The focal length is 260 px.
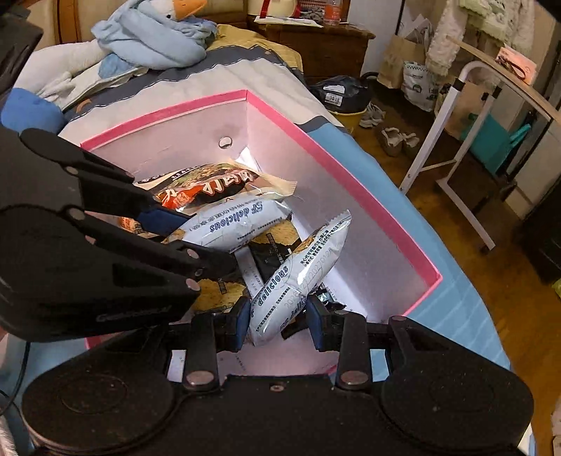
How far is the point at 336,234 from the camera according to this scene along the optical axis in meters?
0.151

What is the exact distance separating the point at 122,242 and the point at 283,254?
179 millimetres

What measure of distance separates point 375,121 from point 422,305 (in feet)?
3.875

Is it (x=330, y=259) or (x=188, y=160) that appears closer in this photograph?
(x=330, y=259)

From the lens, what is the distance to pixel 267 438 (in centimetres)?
3.9

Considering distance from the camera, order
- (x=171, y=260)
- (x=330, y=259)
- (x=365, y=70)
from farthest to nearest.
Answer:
(x=365, y=70)
(x=330, y=259)
(x=171, y=260)

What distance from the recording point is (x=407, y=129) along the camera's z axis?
1.169m

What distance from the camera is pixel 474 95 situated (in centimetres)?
74.2

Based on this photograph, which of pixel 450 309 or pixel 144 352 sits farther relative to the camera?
pixel 450 309

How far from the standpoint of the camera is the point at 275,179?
0.247 meters

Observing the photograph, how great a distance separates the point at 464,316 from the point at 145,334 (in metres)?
0.318

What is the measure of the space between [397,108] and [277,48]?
96.9 centimetres

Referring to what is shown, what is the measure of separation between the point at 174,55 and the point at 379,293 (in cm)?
68.9

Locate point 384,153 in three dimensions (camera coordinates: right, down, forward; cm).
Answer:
(49.9, -42.8, 108.5)

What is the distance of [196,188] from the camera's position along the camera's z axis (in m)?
0.209

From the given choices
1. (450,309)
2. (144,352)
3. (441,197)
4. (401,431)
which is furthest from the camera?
(441,197)

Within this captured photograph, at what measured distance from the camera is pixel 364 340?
7.5cm

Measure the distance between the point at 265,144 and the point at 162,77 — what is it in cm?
45.7

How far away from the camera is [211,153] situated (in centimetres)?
32.0

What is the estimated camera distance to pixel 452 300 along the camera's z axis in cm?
25.4

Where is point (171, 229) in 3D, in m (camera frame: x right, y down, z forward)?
(-0.069, -0.011, 0.162)

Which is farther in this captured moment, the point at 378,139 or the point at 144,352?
the point at 378,139

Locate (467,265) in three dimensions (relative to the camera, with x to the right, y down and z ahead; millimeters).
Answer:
(721, 73, 797)
